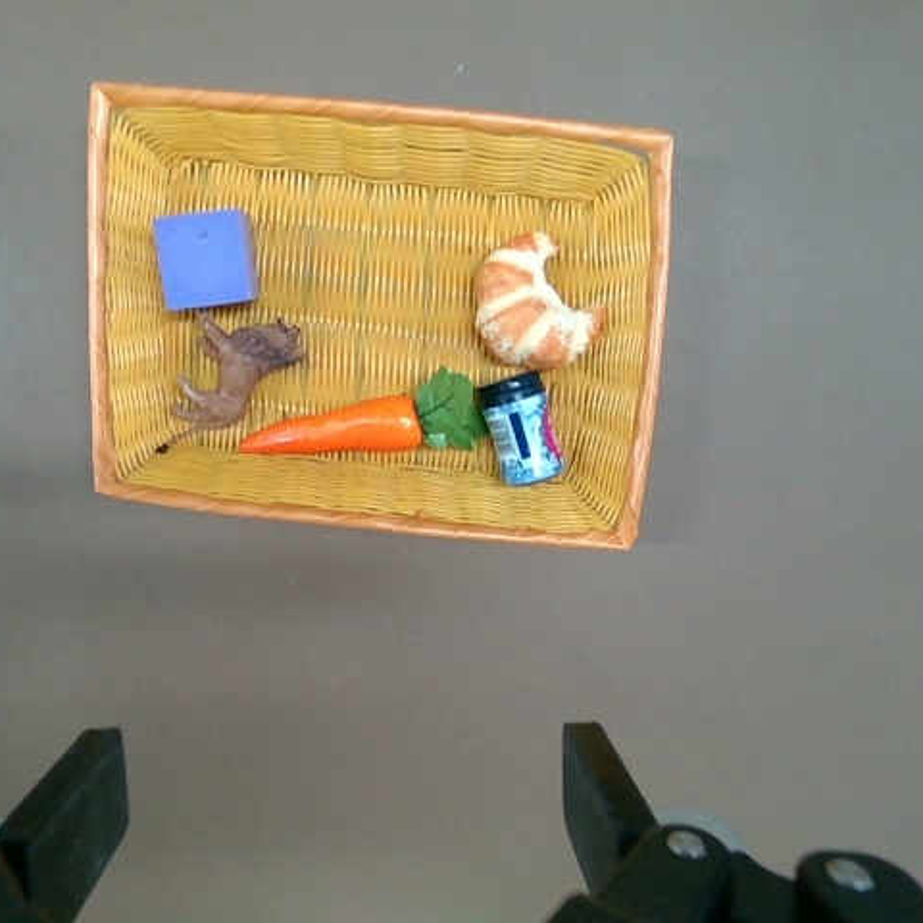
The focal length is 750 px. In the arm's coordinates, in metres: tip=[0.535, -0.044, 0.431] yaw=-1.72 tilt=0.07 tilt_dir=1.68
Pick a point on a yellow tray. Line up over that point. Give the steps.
Yellow tray: pixel (372, 112)
Spot straight below the gripper: (412, 470)
Error right in the image ≈ -0.023 m
Error up in the image ≈ 0.246 m
Image right, in the arm's axes = (cos(yaw), sin(yaw)) = (cos(-1.72), sin(-1.72)) = (-0.149, -0.989)
Image up, in the arm's axes = (-sin(yaw), cos(yaw)) = (0.989, -0.149)
Move = error right * image right + error up * image up = -0.023 * (-0.149, -0.989) + 0.246 * (0.989, -0.149) = (0.247, -0.014) m
Target = tip + move = (0.535, -0.044) + (0.247, -0.014) = (0.782, -0.058) m
Distance to move = sqrt(0.247^2 + (-0.014)^2) = 0.247 m
Already lined up (within 0.02 m)? 0.247 >= 0.02, so no
